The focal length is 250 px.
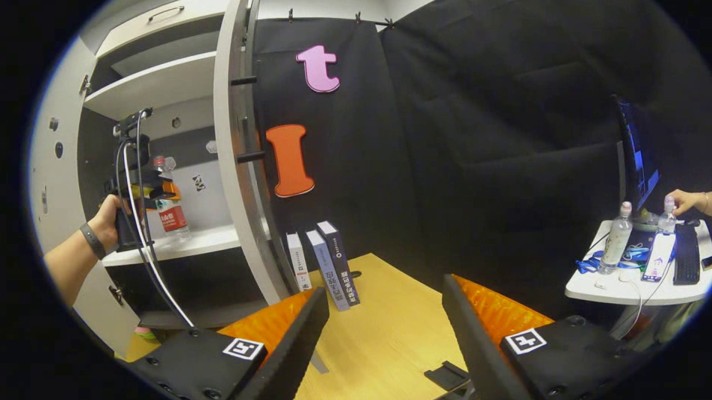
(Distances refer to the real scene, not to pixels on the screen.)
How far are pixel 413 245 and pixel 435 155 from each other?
1.769 ft

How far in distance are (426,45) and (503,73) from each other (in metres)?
0.467

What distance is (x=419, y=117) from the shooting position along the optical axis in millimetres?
1058

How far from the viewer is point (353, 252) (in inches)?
43.23

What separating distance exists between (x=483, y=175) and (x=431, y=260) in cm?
59.4

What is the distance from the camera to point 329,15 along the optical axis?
1029 mm

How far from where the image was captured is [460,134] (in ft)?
3.003

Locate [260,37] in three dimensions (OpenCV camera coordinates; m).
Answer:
(-0.494, -0.872, 0.833)

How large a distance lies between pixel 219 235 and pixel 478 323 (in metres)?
0.600

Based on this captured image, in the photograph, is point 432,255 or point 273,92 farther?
point 432,255

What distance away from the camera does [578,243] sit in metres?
0.589

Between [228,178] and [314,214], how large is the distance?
81.1 cm

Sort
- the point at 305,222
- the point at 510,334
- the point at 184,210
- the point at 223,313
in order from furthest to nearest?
1. the point at 305,222
2. the point at 184,210
3. the point at 223,313
4. the point at 510,334

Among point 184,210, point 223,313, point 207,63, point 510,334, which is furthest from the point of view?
point 184,210

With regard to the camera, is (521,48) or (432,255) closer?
(521,48)

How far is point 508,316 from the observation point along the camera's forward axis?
0.083m

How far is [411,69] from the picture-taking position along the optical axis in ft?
3.358

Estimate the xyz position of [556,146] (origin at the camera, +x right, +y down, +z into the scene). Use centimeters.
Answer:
(69.7, -20.1, 59.8)

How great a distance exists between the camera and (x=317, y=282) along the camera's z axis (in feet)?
3.019

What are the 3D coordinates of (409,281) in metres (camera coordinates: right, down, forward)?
(0.196, 0.354, 0.839)

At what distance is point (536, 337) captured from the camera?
0.182 ft

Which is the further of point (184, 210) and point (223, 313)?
point (184, 210)

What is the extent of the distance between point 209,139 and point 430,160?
3.095ft
